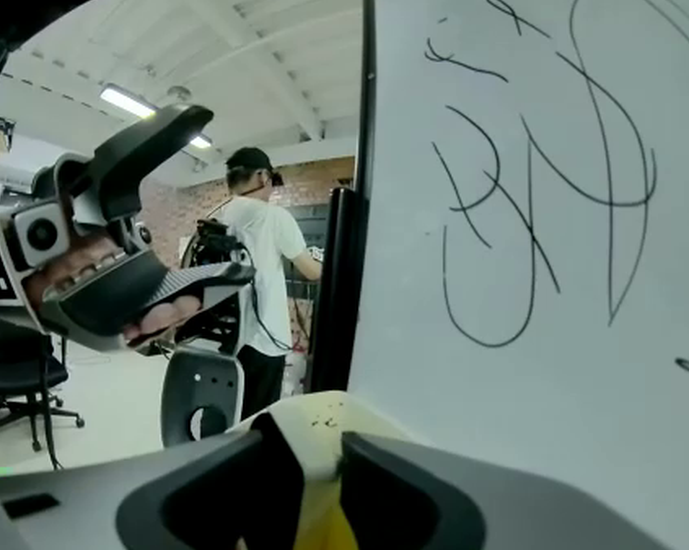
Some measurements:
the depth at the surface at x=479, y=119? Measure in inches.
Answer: about 4.8 in
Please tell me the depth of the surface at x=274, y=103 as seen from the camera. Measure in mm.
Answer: about 2260 mm
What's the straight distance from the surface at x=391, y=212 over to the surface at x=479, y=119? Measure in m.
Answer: about 0.078 m
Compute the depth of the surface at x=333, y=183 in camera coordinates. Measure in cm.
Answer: about 253.6 cm
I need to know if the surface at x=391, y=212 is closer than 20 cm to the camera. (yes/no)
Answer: yes
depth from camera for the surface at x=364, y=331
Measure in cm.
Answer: about 17.7 cm
